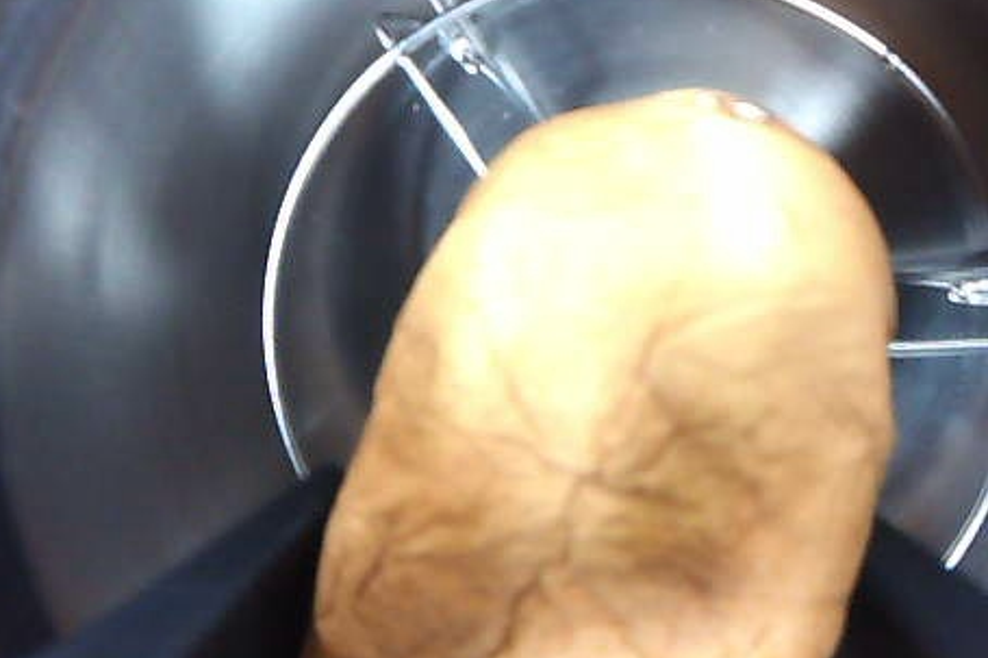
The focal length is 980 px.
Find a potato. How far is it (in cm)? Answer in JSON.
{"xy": [604, 461], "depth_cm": 7.7}
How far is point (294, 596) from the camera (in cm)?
10.1
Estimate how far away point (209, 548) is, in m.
0.098
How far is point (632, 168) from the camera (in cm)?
8.2
